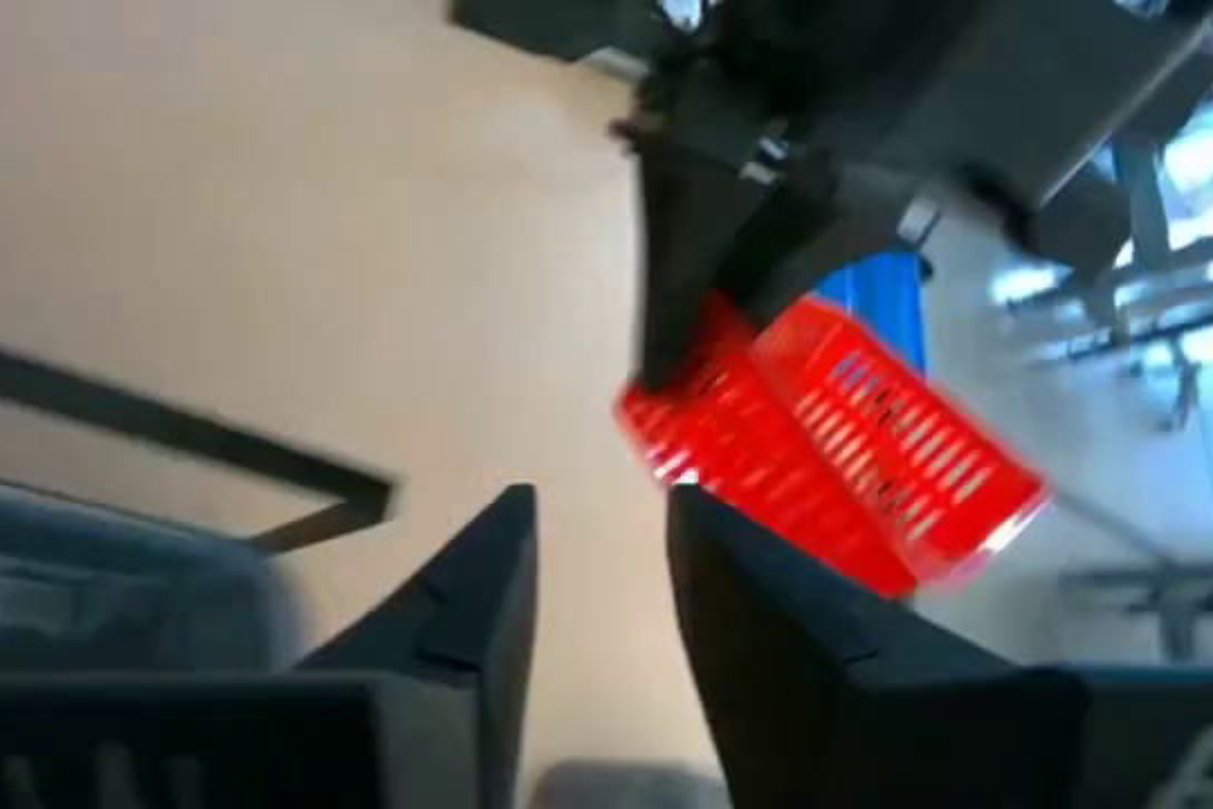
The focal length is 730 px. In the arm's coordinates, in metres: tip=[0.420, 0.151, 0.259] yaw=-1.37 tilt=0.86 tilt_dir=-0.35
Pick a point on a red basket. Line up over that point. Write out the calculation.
Red basket: pixel (796, 423)
Where the gripper would land: (265, 614)
Offset right in the image ≈ 0.085 m
Offset up in the image ≈ 0.041 m
Image right, in the arm's axes = (cos(yaw), sin(yaw)) = (cos(-1.37), sin(-1.37)) = (0.199, -0.980)
Image up, in the arm's axes = (-sin(yaw), cos(yaw)) = (0.980, 0.199)
Move = offset right × image right + offset up × image up = 0.085 × (0.199, -0.980) + 0.041 × (0.980, 0.199) = (0.057, -0.075) m
Goal = tip + move = (0.420, 0.151) + (0.057, -0.075) = (0.477, 0.076) m
Distance to move = √(0.057² + (-0.075)²) = 0.094 m
Already lined up (within 0.02 m)? 0.094 ≥ 0.02, so no
